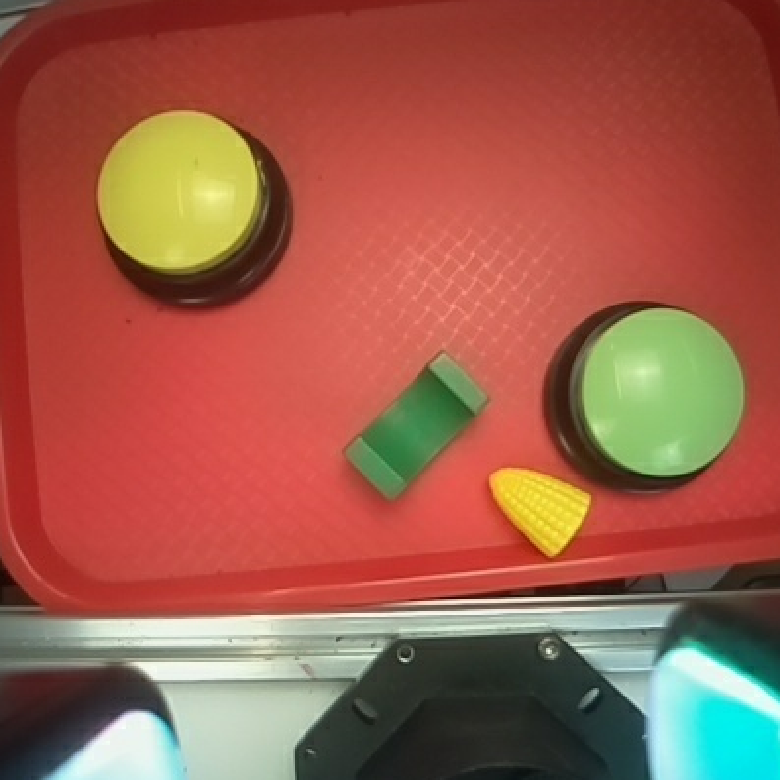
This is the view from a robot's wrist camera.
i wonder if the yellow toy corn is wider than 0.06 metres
No.
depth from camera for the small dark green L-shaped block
0.286 metres.
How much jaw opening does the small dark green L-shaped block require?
0.030 metres.
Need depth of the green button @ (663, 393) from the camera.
0.269 metres.
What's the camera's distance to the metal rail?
0.283 metres.
